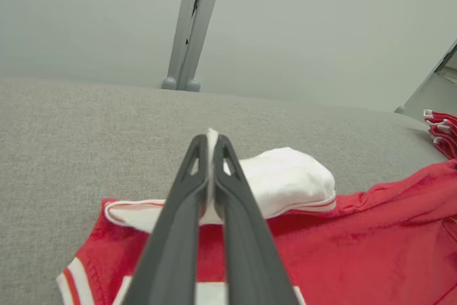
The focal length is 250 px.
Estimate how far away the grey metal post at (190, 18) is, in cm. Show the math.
Actual span ~ 7.9 cm
Edges: (178, 16), (209, 23)
Span in pixels = sqrt((209 - 178)**2 + (23 - 16)**2) = 32 px
Depth = focal length * actual span / span in pixels = 250 * 7.9 / 32 = 61.7 cm
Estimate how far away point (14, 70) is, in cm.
56.7
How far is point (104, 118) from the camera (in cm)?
27.9
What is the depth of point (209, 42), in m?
0.66
